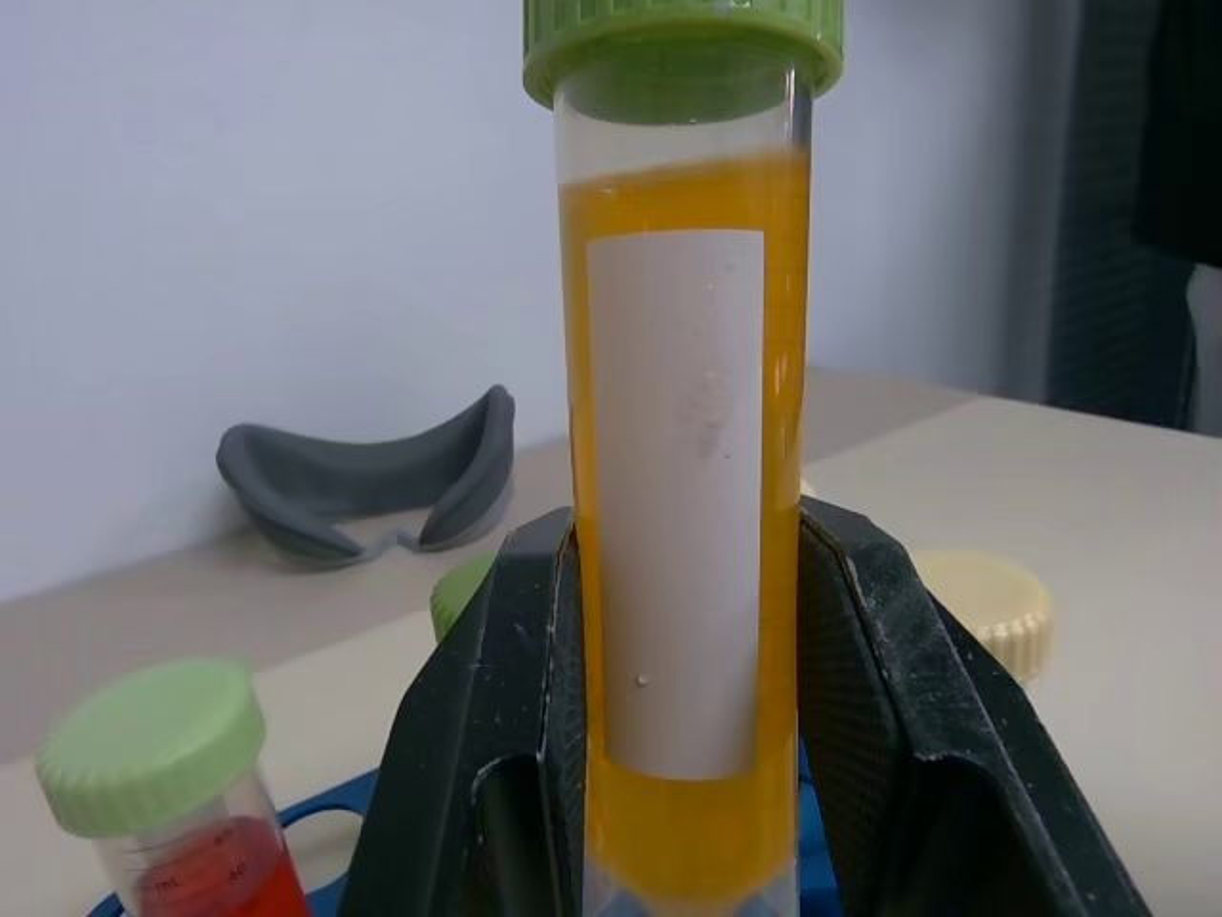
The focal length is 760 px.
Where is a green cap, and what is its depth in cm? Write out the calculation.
Pixel: (163, 740)
Endpoints: (117, 683), (190, 813)
Span in pixels = √((190 − 117)² + (813 − 683)²) = 149 px
Actual span ≈ 2.8 cm
Distance from the camera = focal length × actual span / span in pixels = 760 × 2.8 / 149 = 14.3 cm
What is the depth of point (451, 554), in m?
0.453
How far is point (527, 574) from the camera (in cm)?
7.7
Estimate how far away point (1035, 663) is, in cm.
14.3
